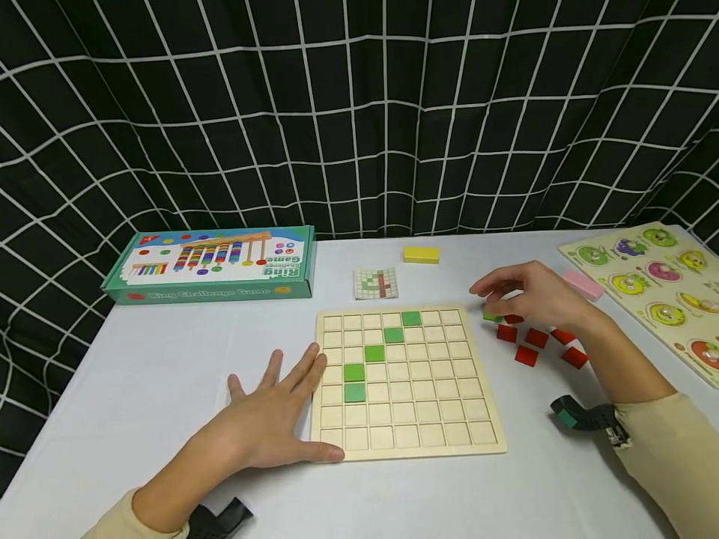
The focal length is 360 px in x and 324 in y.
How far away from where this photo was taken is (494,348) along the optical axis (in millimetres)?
487

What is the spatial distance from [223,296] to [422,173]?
376 mm

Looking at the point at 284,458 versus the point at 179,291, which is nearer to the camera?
the point at 284,458

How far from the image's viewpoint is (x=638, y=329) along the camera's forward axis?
0.498 meters

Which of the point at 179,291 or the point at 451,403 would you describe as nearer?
the point at 451,403

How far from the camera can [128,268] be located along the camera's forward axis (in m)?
0.565

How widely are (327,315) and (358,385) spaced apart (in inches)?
5.08

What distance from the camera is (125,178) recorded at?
22.66 inches

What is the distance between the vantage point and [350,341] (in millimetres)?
507

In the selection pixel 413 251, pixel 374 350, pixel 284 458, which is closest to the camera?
pixel 284 458

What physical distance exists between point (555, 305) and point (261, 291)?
0.404 metres

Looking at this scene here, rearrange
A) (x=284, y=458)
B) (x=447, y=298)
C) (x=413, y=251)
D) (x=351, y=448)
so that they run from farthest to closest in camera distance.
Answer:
(x=413, y=251)
(x=447, y=298)
(x=351, y=448)
(x=284, y=458)

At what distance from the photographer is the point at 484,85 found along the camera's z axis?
459 mm

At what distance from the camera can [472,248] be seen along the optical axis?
0.616 m

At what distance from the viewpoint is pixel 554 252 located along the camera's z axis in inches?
23.85

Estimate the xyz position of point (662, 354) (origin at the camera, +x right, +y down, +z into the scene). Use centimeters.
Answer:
(40.6, 12.6, 47.3)

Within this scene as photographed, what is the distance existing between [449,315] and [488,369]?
0.099 meters

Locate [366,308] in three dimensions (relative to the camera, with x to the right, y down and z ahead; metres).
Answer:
(0.011, 0.066, 0.545)

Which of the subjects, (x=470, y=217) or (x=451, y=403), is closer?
(x=451, y=403)

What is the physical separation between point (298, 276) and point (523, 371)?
0.346 meters

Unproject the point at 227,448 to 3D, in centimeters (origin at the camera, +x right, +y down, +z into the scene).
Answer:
(-11.8, 17.8, 31.9)

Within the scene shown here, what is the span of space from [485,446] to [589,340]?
6.85 inches

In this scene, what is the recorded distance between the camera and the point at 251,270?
55.0 centimetres
